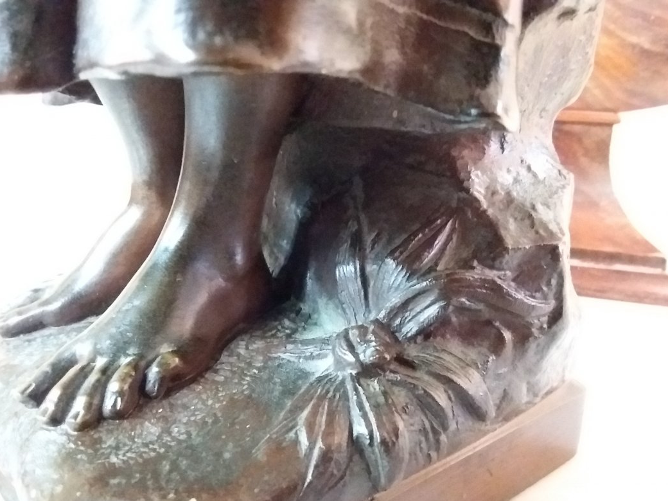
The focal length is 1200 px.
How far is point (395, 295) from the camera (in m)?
0.249
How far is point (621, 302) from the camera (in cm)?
38.6
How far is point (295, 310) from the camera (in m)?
0.272
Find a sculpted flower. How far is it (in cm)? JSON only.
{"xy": [391, 360], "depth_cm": 23.3}
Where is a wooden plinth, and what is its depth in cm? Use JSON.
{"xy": [608, 223], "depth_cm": 40.3}
